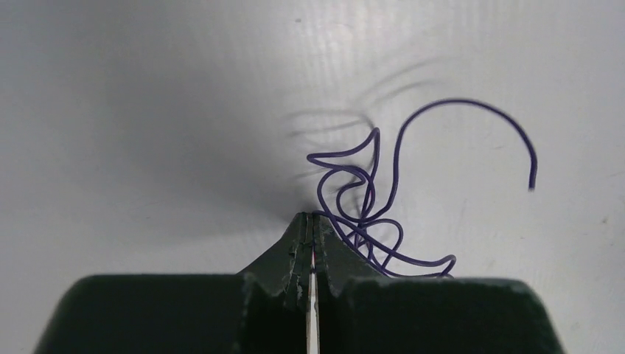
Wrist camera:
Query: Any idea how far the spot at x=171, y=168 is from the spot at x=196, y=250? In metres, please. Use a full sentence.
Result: A straight line from the spot at x=171, y=168 to the spot at x=196, y=250 would be 0.043 metres long.
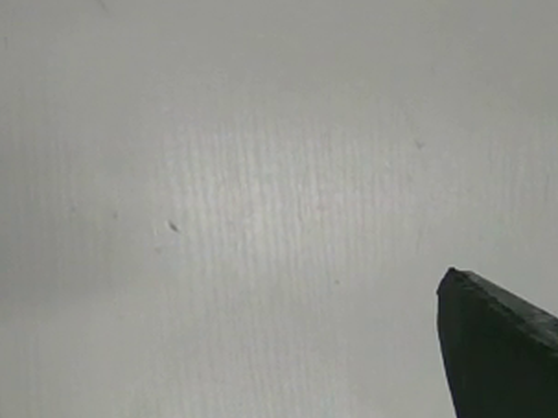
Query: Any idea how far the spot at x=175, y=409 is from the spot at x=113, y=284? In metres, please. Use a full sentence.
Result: A straight line from the spot at x=175, y=409 to the spot at x=113, y=284 would be 0.070 metres long.
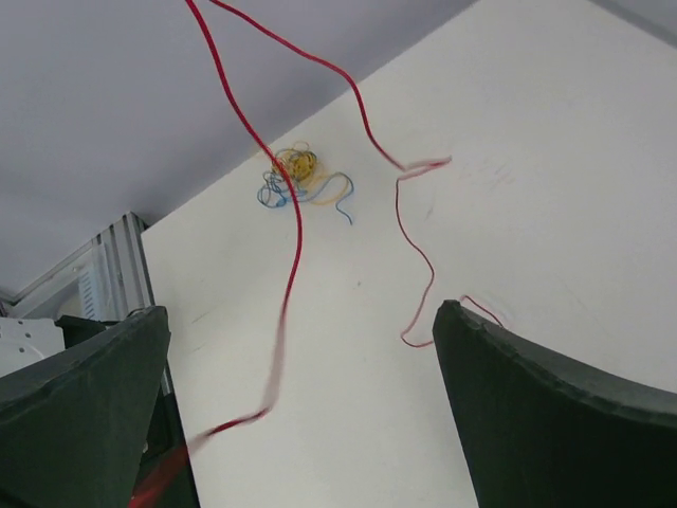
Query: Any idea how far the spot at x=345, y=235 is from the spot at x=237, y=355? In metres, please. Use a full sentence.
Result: A straight line from the spot at x=345, y=235 to the spot at x=237, y=355 would be 0.201 metres long.
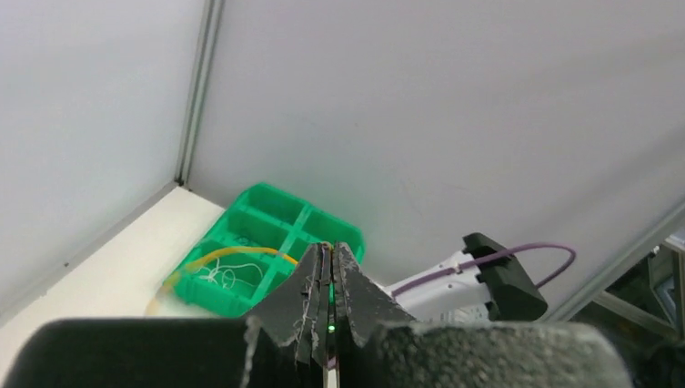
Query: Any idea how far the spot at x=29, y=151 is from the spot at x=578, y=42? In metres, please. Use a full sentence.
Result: A straight line from the spot at x=29, y=151 to the spot at x=578, y=42 would be 0.875 metres long.
